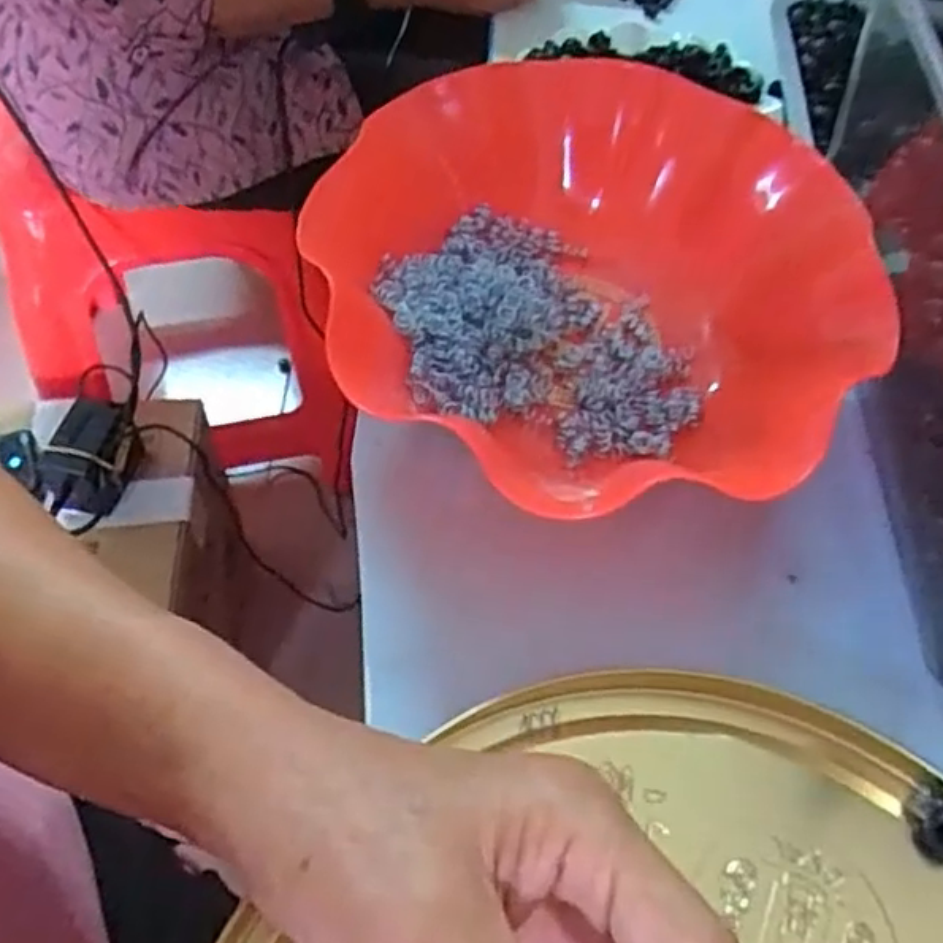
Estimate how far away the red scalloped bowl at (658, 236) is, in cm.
38.7
